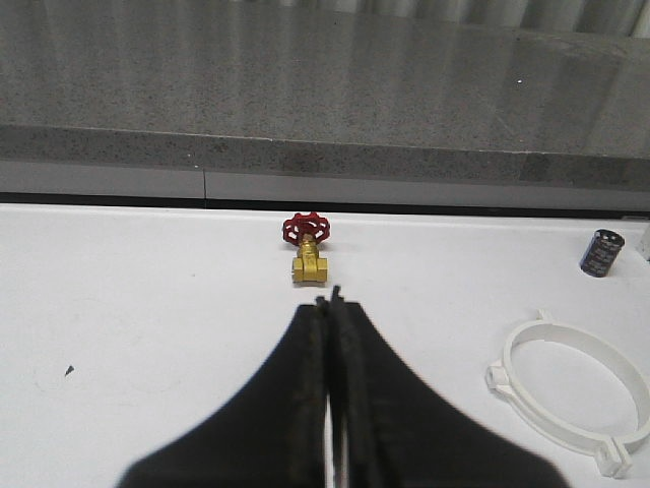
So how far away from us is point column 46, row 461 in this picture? 33.5cm
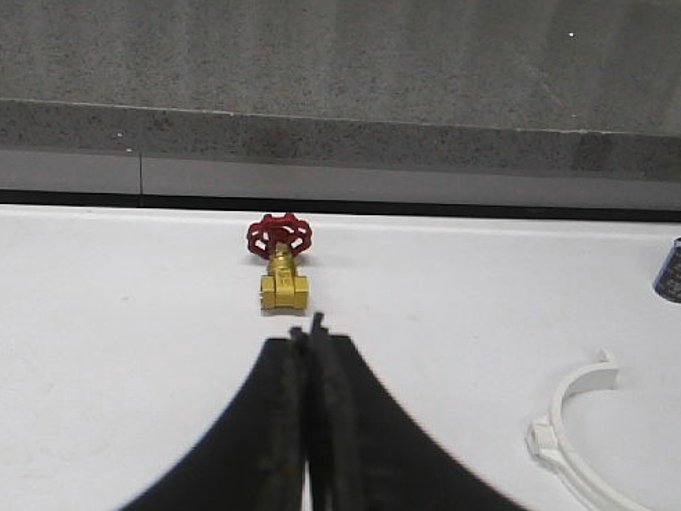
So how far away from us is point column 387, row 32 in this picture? 74.5cm
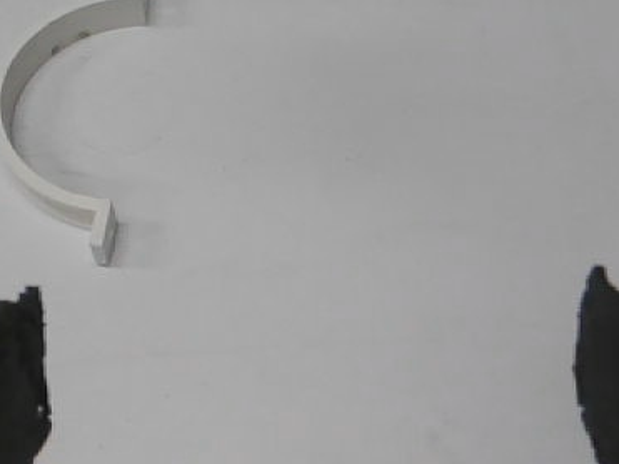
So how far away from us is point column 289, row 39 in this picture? 41.0cm
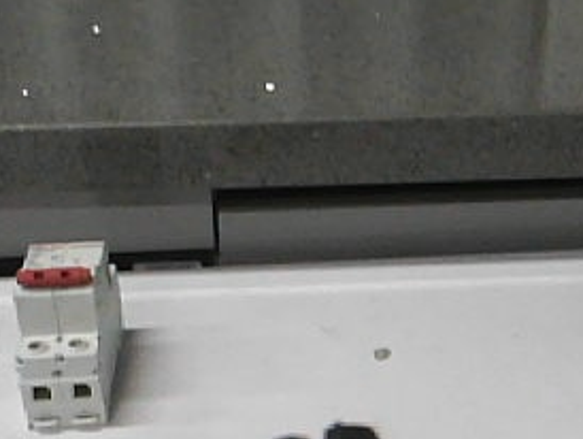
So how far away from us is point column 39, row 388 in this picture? 47.1cm
